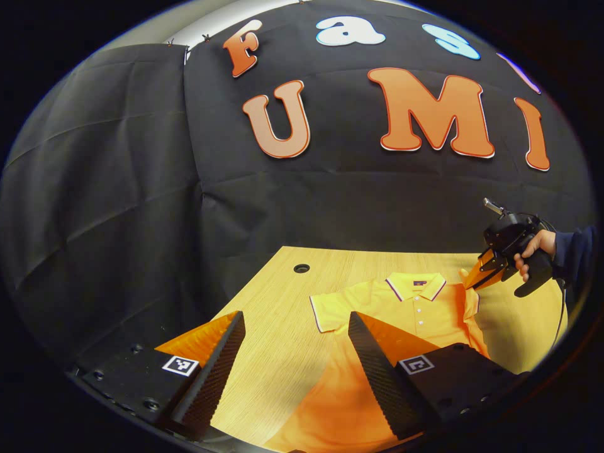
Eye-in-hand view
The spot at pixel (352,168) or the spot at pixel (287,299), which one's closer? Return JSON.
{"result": "spot at pixel (287,299)"}

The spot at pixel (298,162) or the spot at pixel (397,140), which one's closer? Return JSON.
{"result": "spot at pixel (397,140)"}

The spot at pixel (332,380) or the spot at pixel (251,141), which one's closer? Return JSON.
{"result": "spot at pixel (332,380)"}

